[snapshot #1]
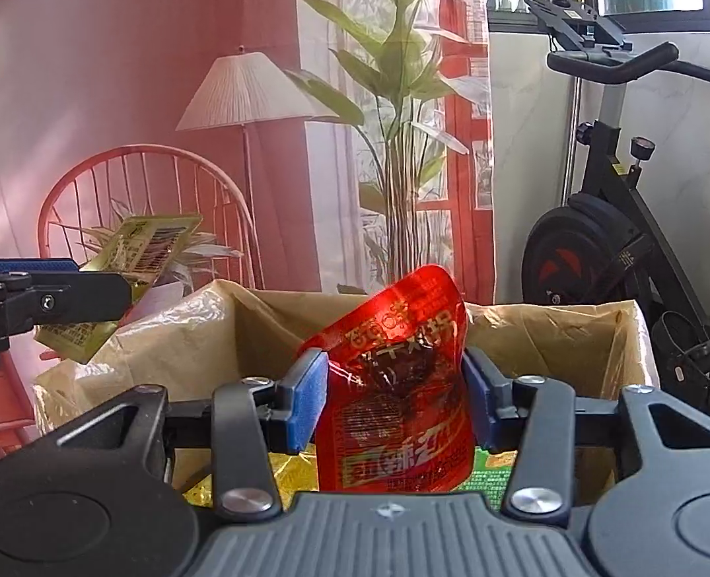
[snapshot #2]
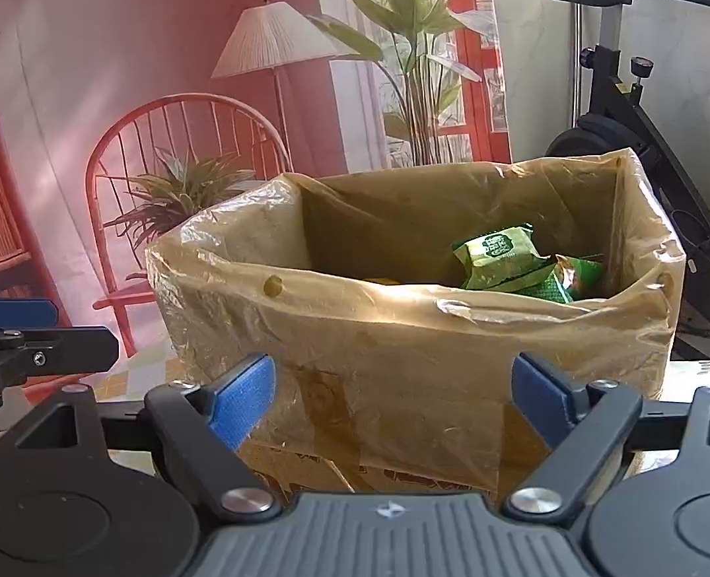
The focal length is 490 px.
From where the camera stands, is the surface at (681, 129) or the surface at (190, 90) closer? the surface at (190, 90)
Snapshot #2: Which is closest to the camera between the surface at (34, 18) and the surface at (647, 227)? the surface at (647, 227)
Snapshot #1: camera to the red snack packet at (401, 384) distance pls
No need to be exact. 5 inches
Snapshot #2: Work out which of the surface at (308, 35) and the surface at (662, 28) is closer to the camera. the surface at (308, 35)
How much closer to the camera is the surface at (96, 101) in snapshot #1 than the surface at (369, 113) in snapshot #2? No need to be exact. 9 inches
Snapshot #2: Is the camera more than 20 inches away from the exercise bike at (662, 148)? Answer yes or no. yes
